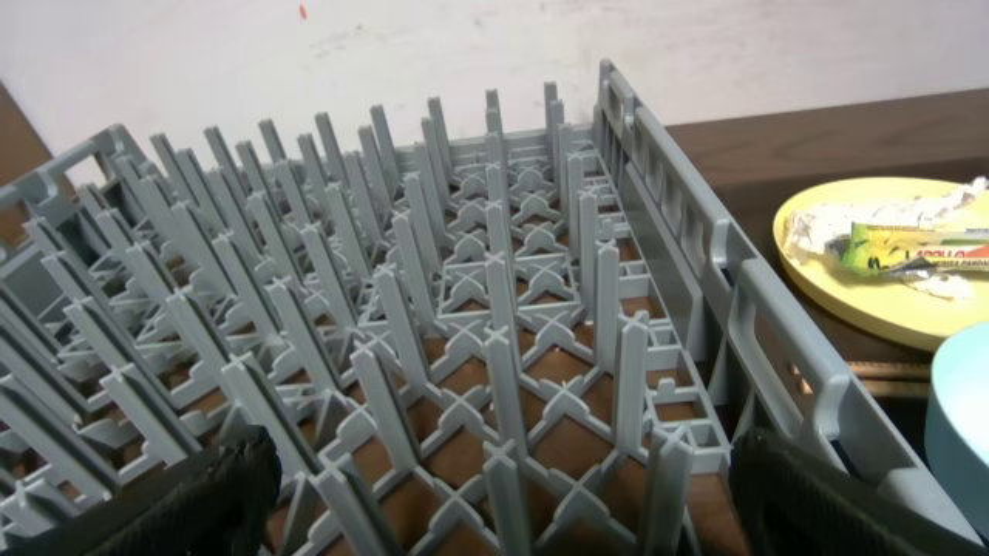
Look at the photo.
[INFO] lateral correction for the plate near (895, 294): Right.
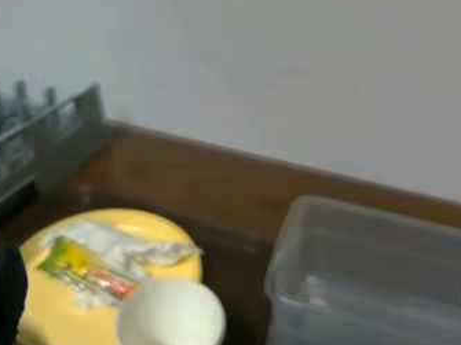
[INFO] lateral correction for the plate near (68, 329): Left.
